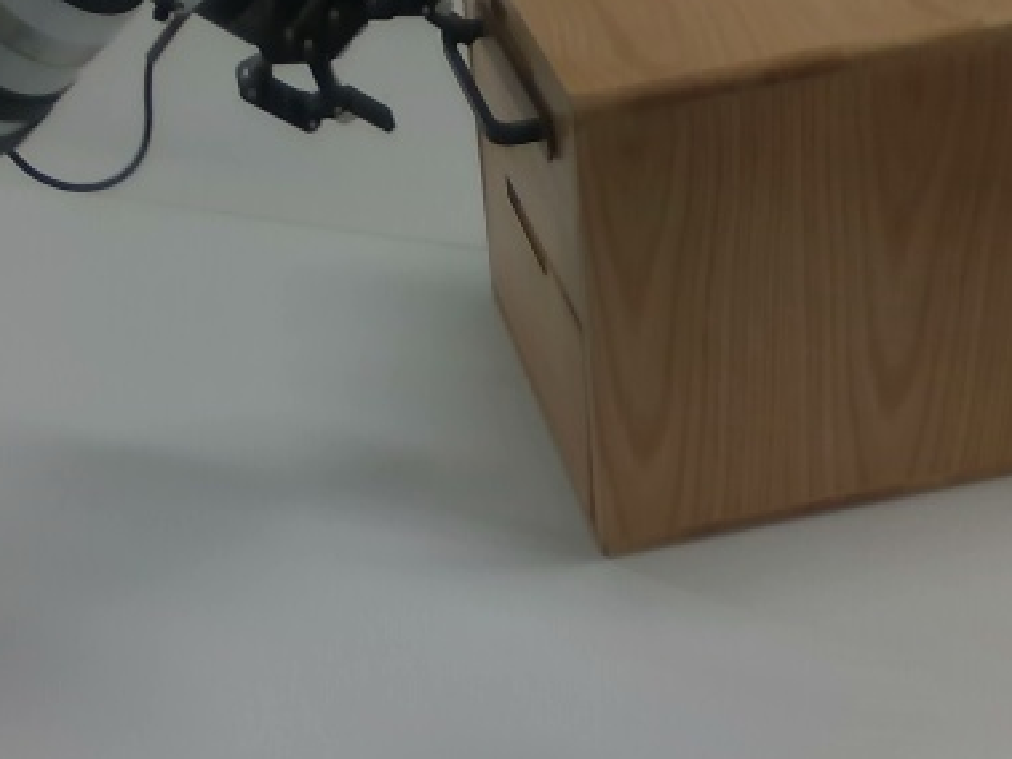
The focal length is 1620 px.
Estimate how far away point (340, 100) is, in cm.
101.6
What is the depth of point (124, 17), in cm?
81.9
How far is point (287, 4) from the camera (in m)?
0.932
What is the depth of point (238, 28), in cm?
94.2
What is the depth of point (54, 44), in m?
0.811
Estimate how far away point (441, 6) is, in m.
0.987
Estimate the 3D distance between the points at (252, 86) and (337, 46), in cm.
5.8
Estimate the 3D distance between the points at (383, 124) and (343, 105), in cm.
3.2
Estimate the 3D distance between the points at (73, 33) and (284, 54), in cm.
20.5
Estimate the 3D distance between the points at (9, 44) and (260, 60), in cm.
21.9
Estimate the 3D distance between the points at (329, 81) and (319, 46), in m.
0.029
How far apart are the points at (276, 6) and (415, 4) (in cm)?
9.3
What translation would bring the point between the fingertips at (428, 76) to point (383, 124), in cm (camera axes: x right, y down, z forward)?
-2.9, 3.0, 0.6
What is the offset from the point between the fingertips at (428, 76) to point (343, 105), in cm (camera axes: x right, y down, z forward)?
-5.4, 2.0, -1.1
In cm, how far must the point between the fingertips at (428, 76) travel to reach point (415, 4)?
6.6
